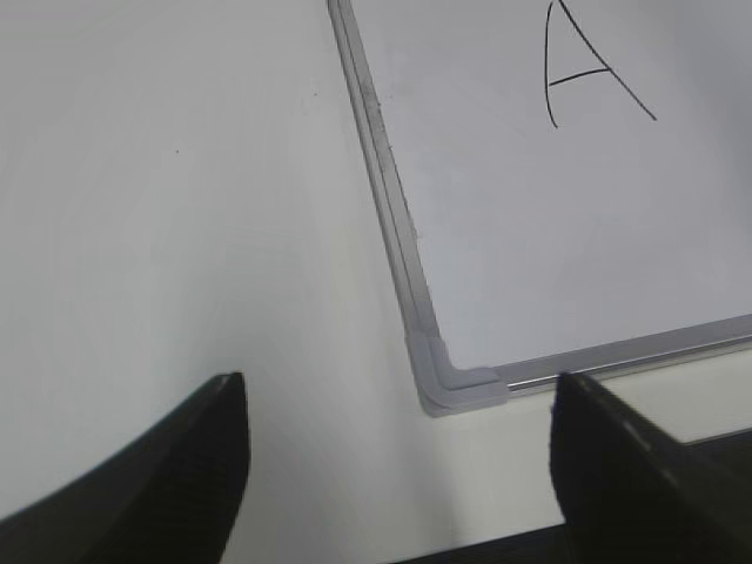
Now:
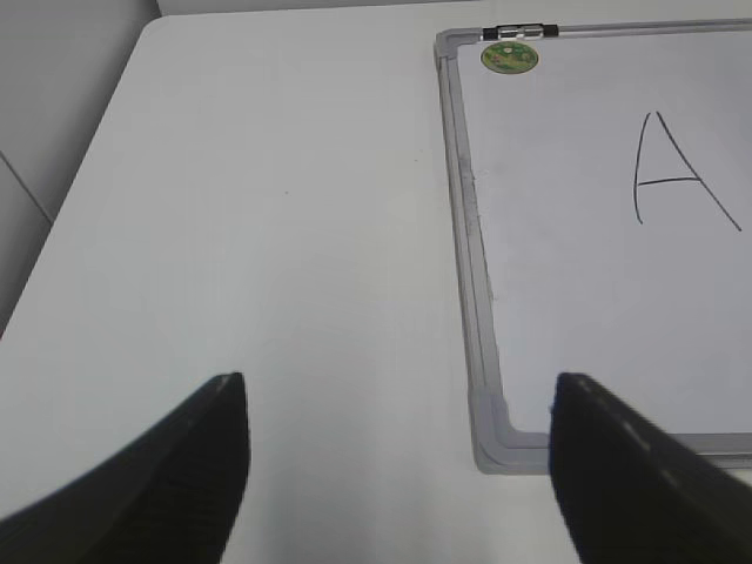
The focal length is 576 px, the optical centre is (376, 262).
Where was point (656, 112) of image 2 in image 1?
[558, 1]
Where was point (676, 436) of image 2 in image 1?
[612, 344]
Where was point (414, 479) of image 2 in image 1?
[363, 440]
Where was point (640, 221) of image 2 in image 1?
[556, 125]
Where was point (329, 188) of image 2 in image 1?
[226, 142]
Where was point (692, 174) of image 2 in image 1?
[602, 65]
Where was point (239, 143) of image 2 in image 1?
[115, 106]
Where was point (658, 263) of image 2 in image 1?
[577, 168]
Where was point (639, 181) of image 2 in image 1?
[550, 81]
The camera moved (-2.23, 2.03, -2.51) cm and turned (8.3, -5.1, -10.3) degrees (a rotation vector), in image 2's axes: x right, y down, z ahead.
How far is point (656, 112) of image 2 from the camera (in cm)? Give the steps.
Same point in image 1: (558, 1)
Lens distortion: small
Corrected for the turn = (558, 1) rotated by (-8.3, 5.1, 10.3) degrees = (642, 128)
Parallax in y = 128 - 112 = 16 px
Pixels from centre = 128 - 262 = -134 px
Depth = (focal length × move down - pixels from centre × move ahead) / parallax = (576 × 2.03 - (-134) × (-2.51)) / 16 = (1169.28 - 336.34) / 16 = 832.94 / 16 = 52.1 cm
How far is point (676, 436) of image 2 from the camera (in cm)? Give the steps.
Same point in image 1: (612, 344)
Lens distortion: small
Corrected for the turn = (612, 344) rotated by (-8.3, 5.1, 10.3) degrees = (657, 486)
Parallax in y = 486 - 436 = 50 px
Pixels from centre = 486 - 262 = 224 px
Depth = (focal length × move down - pixels from centre × move ahead) / parallax = (576 × 2.03 - 224 × (-2.51)) / 50 = (1169.28 - (-562.24)) / 50 = 1731.52 / 50 = 34.6 cm
